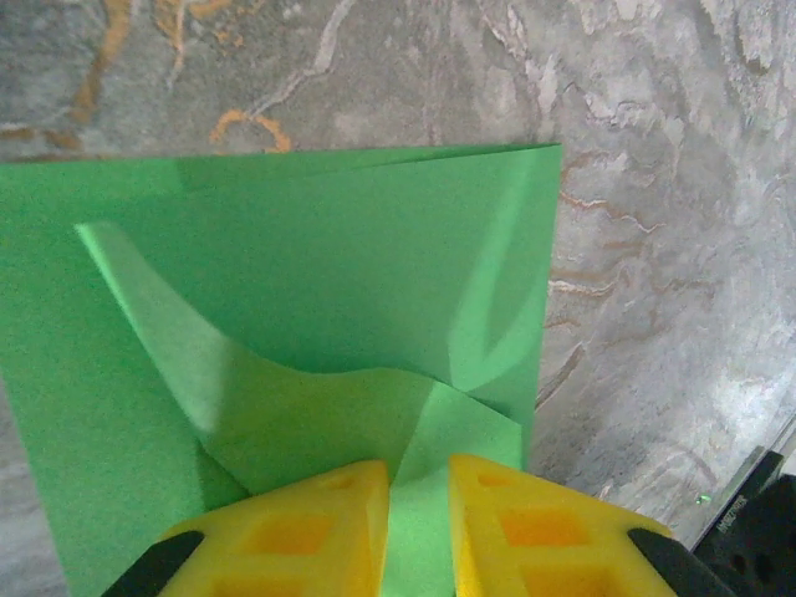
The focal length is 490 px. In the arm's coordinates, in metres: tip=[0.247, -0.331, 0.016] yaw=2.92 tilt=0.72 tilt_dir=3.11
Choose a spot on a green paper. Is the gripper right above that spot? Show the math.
Green paper: pixel (382, 274)
Spot straight below the gripper: (404, 477)
Gap right in the image ≈ -0.004 m
Gap up in the image ≈ 0.042 m
Image right, in the arm's axes = (cos(yaw), sin(yaw)) = (cos(2.92), sin(2.92)) = (-0.976, 0.220)
Image up, in the arm's axes = (-sin(yaw), cos(yaw)) = (-0.220, -0.976)
Move = gap right × image right + gap up × image up = -0.004 × (-0.976, 0.220) + 0.042 × (-0.220, -0.976) = (-0.005, -0.042) m
New position = tip + move = (0.247, -0.331) + (-0.005, -0.042) = (0.242, -0.373) m
Distance to move = √((-0.005)² + (-0.042)²) = 0.042 m
Lined up (within 0.02 m)? 0.042 ≥ 0.02, so no
